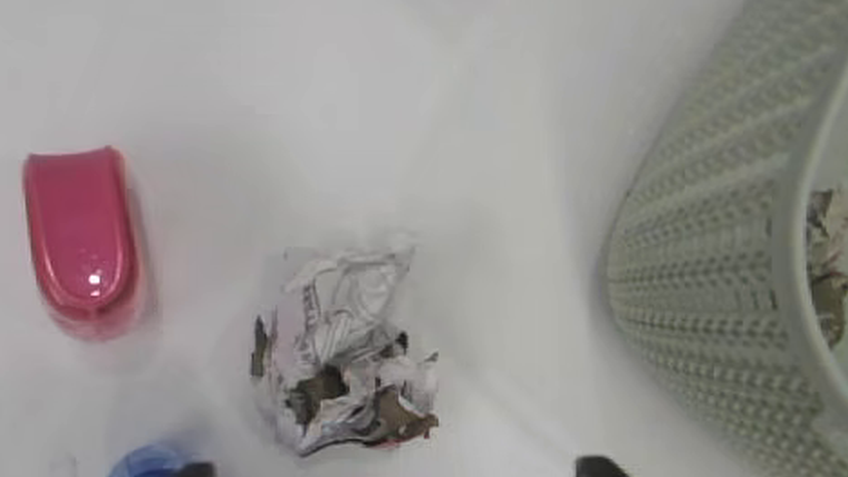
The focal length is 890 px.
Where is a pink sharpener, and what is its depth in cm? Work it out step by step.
Position in the image: (84, 238)
Edges: (74, 154), (101, 340)
Apparent size = √((101 - 74)² + (340 - 154)²) = 188 px
Physical size ≈ 3.7 cm
Depth = focal length × physical size / apparent size = 890 × 3.7 / 188 = 17.5 cm
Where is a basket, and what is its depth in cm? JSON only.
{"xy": [720, 227], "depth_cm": 16.3}
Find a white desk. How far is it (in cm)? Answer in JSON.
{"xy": [33, 24], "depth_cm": 20.3}
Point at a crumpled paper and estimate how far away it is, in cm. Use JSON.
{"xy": [345, 350], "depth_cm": 18.9}
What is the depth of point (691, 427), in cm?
24.2
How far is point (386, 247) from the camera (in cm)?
22.2
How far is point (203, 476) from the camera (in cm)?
11.2
